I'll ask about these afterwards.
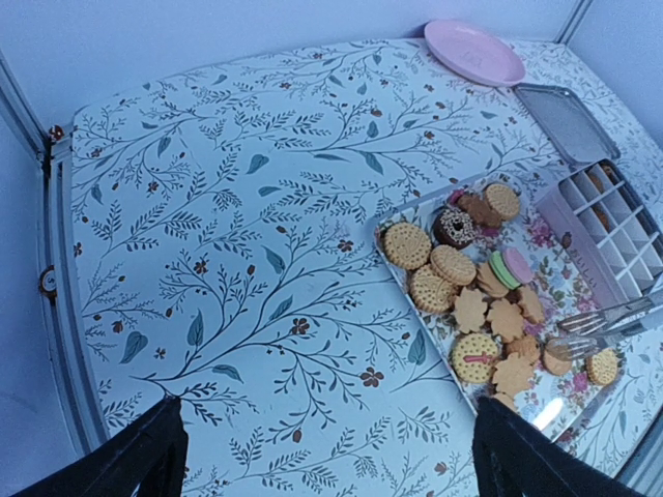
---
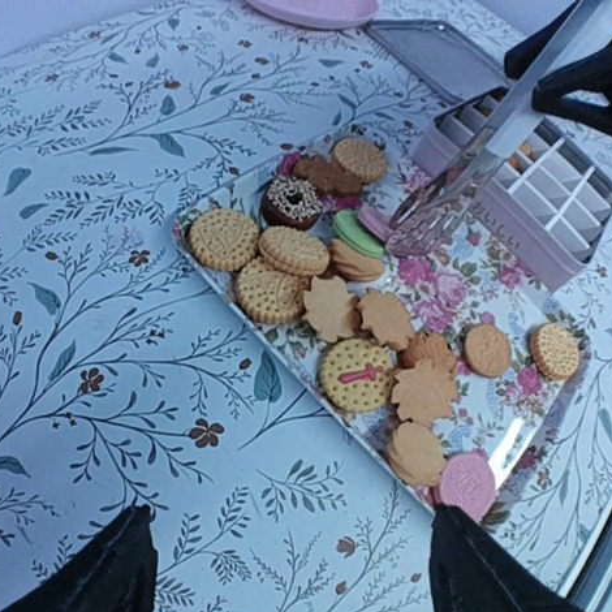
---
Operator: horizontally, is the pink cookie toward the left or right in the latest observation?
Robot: Right.
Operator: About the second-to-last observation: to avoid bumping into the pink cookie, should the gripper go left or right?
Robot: Left.
